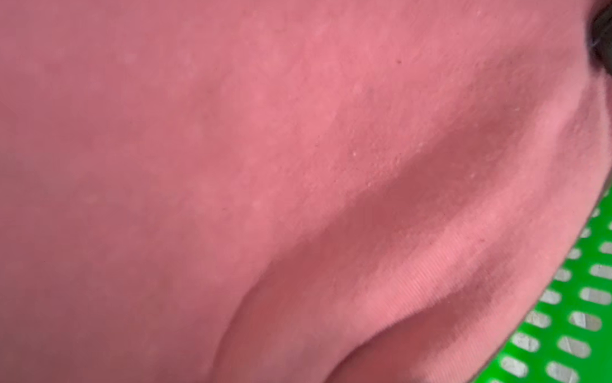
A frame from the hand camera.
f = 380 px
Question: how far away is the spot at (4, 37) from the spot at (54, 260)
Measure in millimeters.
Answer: Just about 44 millimeters.

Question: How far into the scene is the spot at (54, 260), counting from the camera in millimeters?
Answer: 86 millimeters from the camera.

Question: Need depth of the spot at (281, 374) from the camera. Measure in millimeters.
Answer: 86 millimeters, roughly.

